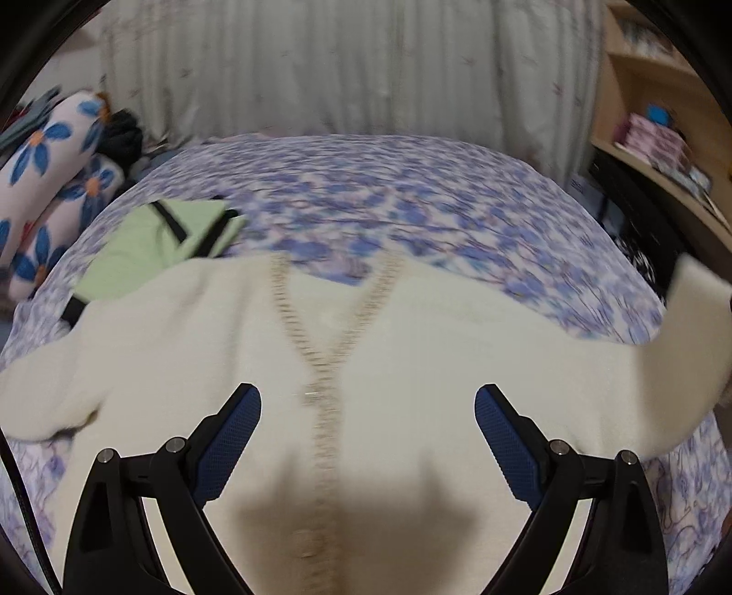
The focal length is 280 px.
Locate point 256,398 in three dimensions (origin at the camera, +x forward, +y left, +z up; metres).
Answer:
(0.105, 0.044, -0.035)

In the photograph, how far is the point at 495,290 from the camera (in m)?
0.34

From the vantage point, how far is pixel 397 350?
0.28m

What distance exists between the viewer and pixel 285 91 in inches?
35.82

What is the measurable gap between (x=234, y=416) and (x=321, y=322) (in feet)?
0.72

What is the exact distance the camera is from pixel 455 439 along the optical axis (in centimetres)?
20.8

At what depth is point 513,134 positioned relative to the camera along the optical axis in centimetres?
92.9

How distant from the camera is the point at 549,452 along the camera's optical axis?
62 mm

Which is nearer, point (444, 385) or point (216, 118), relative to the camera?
point (444, 385)

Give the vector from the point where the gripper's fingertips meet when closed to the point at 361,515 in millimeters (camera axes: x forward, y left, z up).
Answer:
(33, 2, -112)

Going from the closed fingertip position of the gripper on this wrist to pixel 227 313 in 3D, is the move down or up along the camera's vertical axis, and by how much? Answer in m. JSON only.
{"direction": "up", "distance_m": 0.032}

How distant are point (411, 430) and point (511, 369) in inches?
4.99

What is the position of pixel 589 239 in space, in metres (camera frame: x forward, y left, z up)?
(0.492, -0.534, 0.170)

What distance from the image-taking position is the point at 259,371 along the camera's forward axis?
254mm

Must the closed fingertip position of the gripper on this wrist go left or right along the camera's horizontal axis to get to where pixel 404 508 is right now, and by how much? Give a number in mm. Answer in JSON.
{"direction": "right", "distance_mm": 30}

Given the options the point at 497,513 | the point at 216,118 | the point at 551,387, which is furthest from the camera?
the point at 216,118

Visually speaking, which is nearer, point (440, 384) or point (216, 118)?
point (440, 384)

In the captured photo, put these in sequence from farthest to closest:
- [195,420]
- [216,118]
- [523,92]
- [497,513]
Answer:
[216,118] → [523,92] → [195,420] → [497,513]

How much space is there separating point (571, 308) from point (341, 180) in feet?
1.68

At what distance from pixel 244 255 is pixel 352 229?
17.5cm

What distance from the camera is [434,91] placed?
2.884 ft

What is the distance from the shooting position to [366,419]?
22.2cm

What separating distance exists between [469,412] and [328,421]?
0.12m

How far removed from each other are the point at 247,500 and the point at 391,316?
0.23 meters

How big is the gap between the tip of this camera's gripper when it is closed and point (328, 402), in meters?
0.12

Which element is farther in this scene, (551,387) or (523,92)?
(523,92)

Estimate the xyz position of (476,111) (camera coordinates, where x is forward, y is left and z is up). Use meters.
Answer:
(0.919, -0.486, 0.859)
